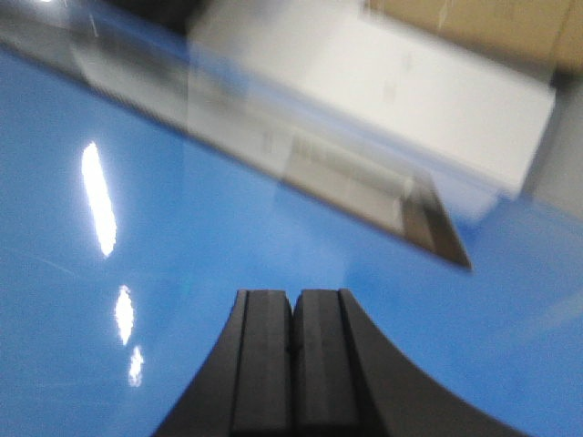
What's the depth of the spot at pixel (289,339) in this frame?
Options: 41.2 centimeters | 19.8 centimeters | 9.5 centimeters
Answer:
9.5 centimeters
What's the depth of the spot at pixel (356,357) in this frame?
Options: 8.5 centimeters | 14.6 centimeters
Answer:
8.5 centimeters
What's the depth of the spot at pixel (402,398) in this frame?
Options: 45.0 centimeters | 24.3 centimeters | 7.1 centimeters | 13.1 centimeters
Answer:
7.1 centimeters
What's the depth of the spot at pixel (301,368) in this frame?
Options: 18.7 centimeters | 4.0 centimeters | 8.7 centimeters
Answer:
8.7 centimeters
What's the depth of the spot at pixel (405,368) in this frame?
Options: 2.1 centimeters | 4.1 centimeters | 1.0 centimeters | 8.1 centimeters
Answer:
8.1 centimeters
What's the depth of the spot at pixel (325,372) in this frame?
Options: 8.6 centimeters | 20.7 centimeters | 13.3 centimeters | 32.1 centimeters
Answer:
8.6 centimeters
